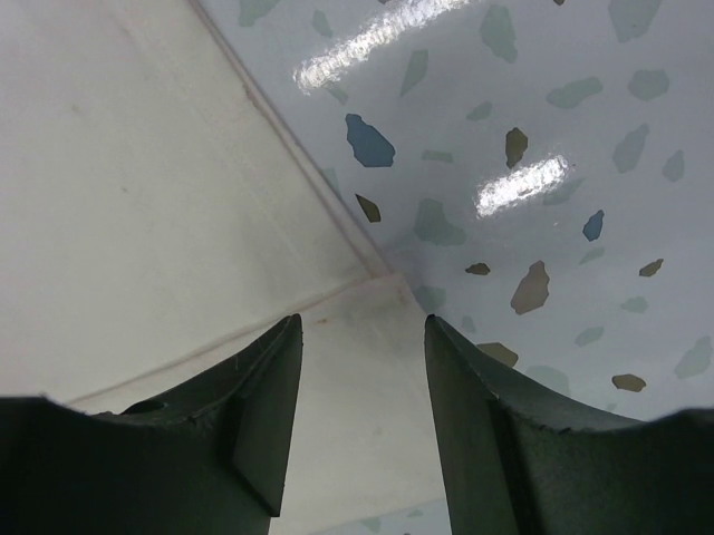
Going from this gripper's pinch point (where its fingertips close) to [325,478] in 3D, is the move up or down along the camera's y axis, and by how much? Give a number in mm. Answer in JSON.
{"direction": "down", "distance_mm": 85}

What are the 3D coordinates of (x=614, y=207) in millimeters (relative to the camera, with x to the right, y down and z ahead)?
(86, -23, 151)

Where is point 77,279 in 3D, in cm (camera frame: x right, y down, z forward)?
(-12.2, 0.2, 18.4)

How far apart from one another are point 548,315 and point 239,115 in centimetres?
13.7

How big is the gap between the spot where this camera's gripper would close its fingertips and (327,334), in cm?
3.8

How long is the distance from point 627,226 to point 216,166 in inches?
5.84

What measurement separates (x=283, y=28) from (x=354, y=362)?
12.8 centimetres

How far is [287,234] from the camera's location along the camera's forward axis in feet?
0.55

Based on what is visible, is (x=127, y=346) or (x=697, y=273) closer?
(x=697, y=273)

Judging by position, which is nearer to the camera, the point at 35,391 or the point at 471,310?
the point at 471,310

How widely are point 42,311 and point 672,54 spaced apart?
0.26 meters

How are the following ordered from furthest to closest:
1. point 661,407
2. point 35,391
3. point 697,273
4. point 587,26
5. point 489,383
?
point 35,391, point 661,407, point 697,273, point 587,26, point 489,383

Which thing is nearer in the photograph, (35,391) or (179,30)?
(179,30)

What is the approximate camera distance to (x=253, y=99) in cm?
14.8

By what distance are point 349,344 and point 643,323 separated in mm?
116

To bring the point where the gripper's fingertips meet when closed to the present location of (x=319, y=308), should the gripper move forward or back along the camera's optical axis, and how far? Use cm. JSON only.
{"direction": "forward", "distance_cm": 3.0}

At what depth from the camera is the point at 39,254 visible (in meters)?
0.18

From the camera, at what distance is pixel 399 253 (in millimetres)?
166

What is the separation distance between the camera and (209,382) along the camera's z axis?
0.289 feet

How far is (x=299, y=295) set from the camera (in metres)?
0.18

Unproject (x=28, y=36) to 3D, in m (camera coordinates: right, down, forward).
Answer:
(-0.114, -0.080, 0.146)

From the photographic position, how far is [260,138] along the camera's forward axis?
0.15 metres

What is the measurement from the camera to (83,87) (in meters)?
0.15

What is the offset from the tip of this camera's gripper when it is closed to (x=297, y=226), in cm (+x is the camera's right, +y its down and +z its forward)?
(-2.4, -3.6, 1.6)

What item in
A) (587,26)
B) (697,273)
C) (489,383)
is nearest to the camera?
(489,383)

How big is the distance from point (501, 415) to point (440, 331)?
0.183 ft

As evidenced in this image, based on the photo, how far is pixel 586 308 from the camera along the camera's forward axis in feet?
0.55
